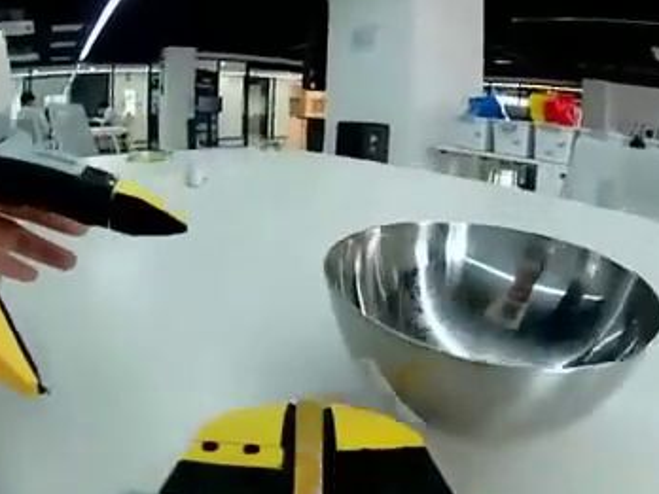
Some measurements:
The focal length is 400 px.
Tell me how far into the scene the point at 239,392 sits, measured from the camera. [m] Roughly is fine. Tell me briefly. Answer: Relative to the camera, the point at 239,392 sits at a depth of 0.24 metres.
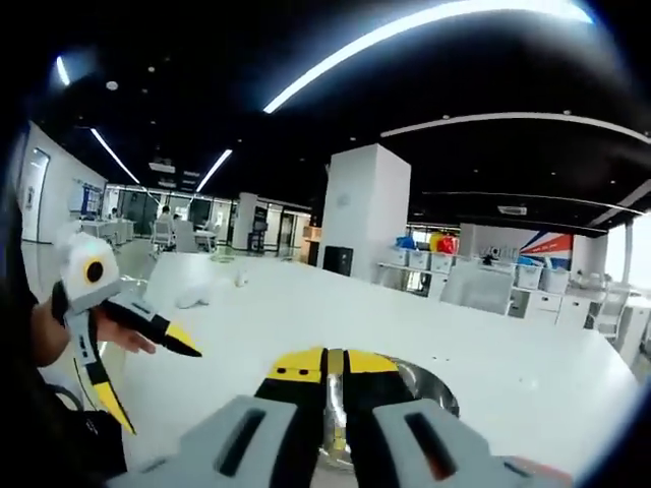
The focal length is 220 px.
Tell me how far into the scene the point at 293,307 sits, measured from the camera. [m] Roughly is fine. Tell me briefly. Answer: Relative to the camera, the point at 293,307 sits at a depth of 0.70 metres.
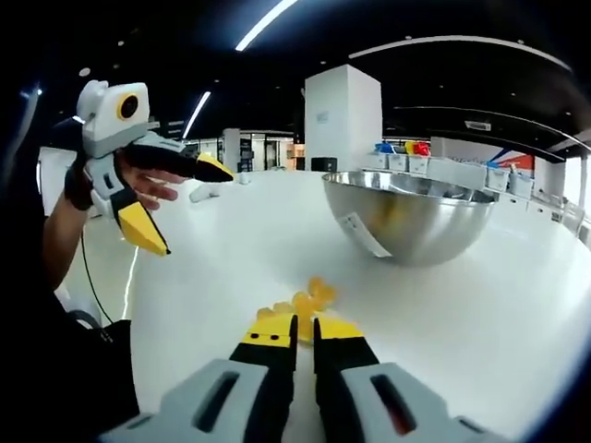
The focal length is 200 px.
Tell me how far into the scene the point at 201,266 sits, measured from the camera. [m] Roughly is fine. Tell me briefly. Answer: Relative to the camera, the point at 201,266 sits at a depth of 0.20 metres.
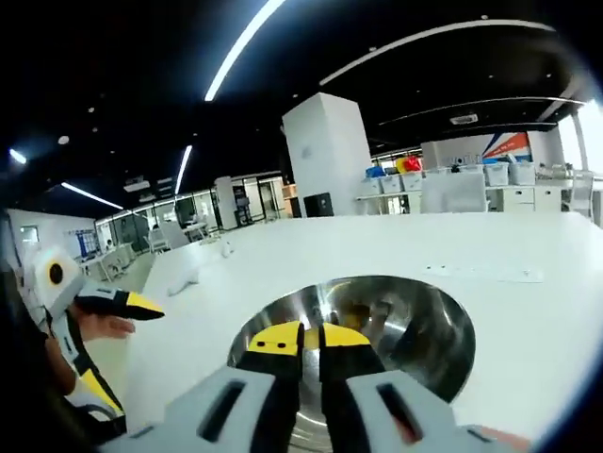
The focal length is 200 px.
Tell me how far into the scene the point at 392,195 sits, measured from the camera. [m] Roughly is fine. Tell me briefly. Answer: Relative to the camera, the point at 392,195 sits at a depth of 2.33 metres.
